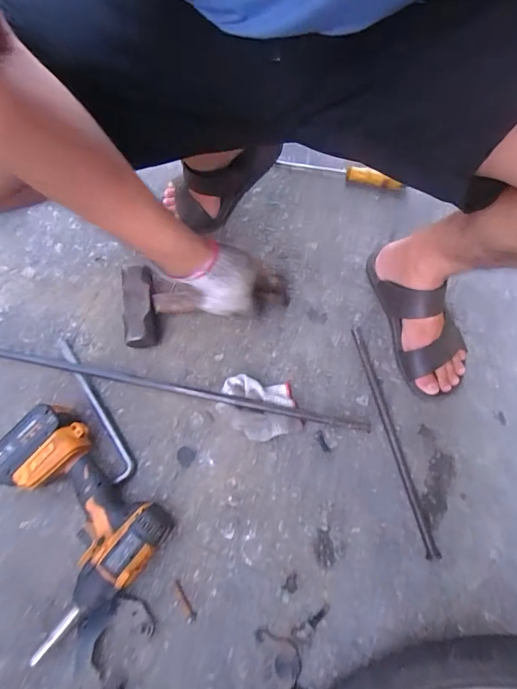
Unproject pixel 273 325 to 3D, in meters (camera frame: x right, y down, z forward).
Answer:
(0.024, -0.030, 0.620)

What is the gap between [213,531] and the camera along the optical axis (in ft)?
1.760

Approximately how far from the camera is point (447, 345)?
56.7 cm

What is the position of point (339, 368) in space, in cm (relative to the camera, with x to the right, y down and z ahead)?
(12.7, 3.7, 60.1)

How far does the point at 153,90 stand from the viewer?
45.9cm

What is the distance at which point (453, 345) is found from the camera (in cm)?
56.7

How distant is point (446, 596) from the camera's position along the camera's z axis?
508 mm

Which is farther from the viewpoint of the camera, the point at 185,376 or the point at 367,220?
the point at 367,220

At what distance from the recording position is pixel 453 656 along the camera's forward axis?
0.426 metres

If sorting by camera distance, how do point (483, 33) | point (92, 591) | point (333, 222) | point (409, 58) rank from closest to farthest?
point (483, 33)
point (409, 58)
point (92, 591)
point (333, 222)

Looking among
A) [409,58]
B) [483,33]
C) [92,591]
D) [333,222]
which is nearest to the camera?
[483,33]

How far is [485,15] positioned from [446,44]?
27 millimetres

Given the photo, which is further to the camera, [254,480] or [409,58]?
[254,480]

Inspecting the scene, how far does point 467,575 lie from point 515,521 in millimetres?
105

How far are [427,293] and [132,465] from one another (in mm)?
487

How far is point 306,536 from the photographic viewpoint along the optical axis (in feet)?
1.742

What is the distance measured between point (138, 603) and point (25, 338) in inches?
16.49

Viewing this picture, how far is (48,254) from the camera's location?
66.1 centimetres

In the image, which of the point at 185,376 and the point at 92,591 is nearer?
the point at 92,591

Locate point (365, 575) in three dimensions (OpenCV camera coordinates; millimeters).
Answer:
(145, 311, 517)

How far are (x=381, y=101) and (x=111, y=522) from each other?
55.2cm

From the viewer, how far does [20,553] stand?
1.751 feet

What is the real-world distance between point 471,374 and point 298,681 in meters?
0.483
